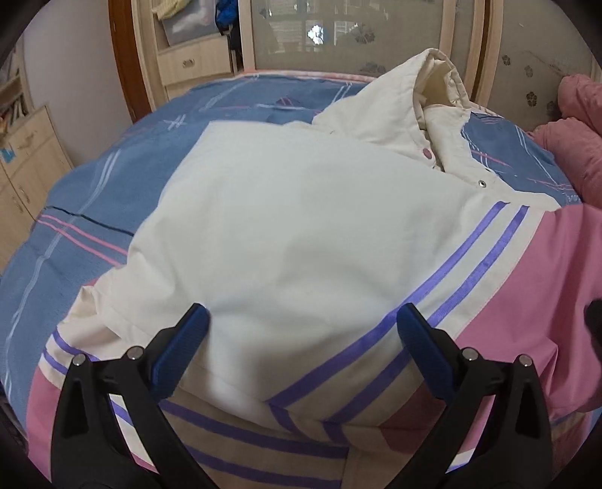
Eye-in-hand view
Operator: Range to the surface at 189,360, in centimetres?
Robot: 8.4 centimetres
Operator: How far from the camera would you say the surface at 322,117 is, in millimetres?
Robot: 259 millimetres
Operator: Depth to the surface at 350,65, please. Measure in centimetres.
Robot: 71.4 centimetres
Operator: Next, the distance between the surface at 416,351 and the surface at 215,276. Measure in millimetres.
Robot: 109 millimetres
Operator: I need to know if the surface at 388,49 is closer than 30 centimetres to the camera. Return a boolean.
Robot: false
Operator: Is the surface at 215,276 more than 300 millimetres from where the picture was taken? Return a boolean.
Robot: false
